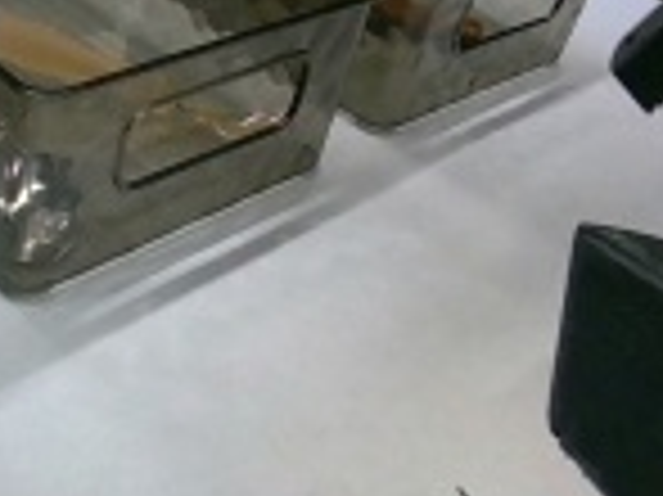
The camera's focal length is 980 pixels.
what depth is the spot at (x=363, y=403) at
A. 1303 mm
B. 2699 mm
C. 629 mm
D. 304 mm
D
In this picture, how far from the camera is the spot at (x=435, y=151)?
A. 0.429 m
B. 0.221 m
A
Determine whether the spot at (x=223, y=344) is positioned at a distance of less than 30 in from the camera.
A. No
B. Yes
B
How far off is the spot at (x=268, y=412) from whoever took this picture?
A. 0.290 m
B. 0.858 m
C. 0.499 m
A
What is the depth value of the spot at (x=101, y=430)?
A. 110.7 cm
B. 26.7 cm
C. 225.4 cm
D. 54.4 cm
B
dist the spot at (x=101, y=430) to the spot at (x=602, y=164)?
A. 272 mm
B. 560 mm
A
